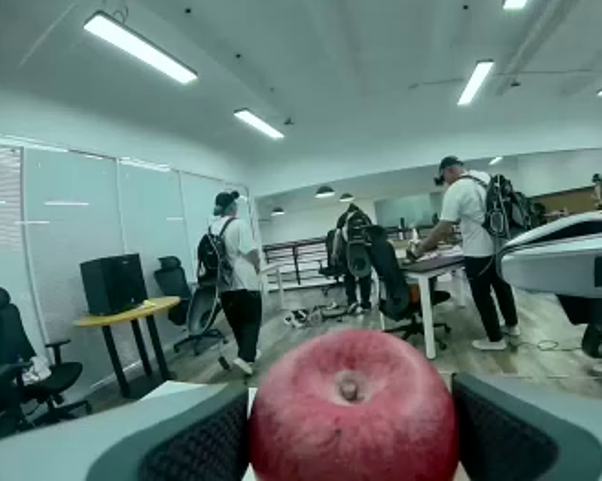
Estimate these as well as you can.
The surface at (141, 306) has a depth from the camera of 91.3 in.
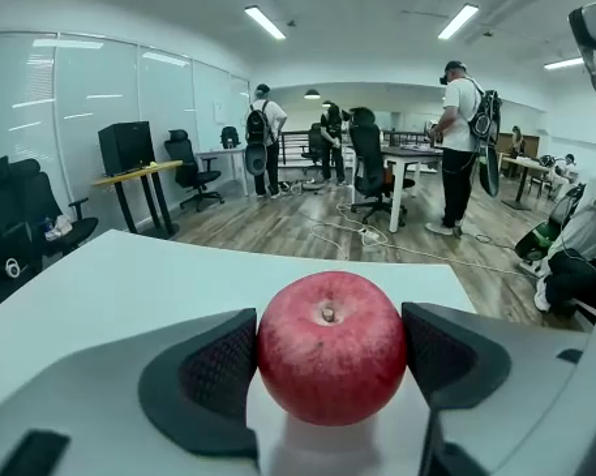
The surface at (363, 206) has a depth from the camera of 87.5 in.
